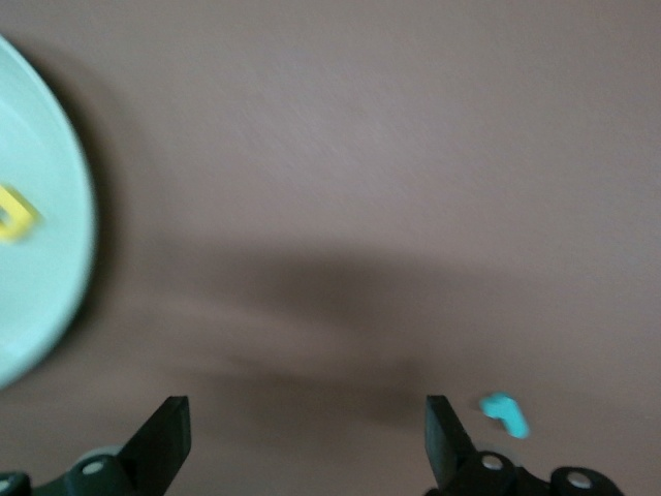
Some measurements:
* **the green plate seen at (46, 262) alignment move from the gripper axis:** 0.14m left, 0.05m up
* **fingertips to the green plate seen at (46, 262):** 0.16m
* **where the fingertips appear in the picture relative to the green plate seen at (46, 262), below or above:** below
